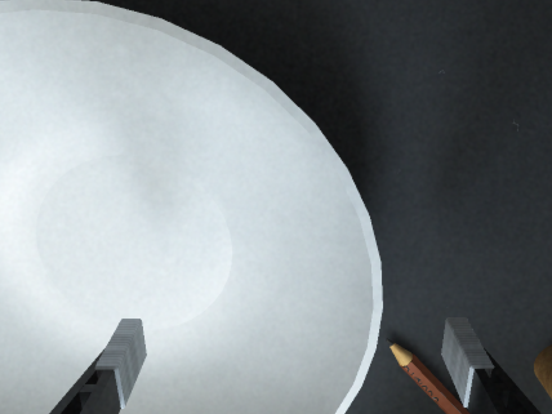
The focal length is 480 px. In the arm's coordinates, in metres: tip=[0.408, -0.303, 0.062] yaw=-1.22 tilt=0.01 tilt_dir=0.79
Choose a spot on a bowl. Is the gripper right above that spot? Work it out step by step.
Bowl: pixel (99, 222)
Going straight down, the gripper lands at: (294, 283)
Offset right in the picture ≈ -0.075 m
Offset up in the picture ≈ 0.021 m
Picture right, in the arm's axes = (cos(yaw), sin(yaw)) = (cos(-1.22), sin(-1.22)) = (0.344, -0.939)
Picture up, in the arm's axes = (-sin(yaw), cos(yaw)) = (0.939, 0.344)
Move = offset right · picture right + offset up · picture up = -0.075 · (0.344, -0.939) + 0.021 · (0.939, 0.344) = (-0.006, 0.078) m
New position = tip + move = (0.408, -0.303) + (-0.006, 0.078) = (0.402, -0.225) m
Distance to move = √((-0.006)² + 0.078²) = 0.078 m
Lined up (within 0.02 m)? 0.078 ≥ 0.02, so no
